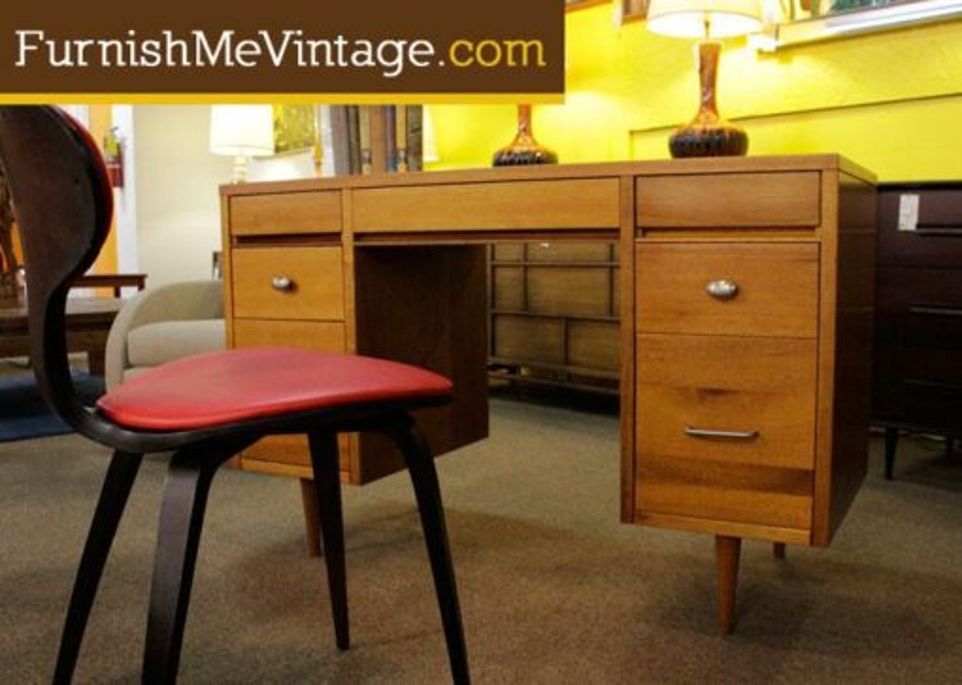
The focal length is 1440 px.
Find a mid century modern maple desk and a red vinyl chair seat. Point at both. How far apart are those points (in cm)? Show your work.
Mid century modern maple desk: pixel (687, 319), depth ≈ 233.0 cm
Red vinyl chair seat: pixel (263, 385), depth ≈ 192.8 cm
Gap across the image ≈ 63.2 cm
Depth gap = 233.0 - 192.8 = 40.2 cm
Distance = √(gap across the image² + depth gap²) = √(63.2² + 40.2²) = 74.9 cm
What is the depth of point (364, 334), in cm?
269.9
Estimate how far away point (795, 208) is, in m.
2.227
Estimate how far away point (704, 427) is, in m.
2.337
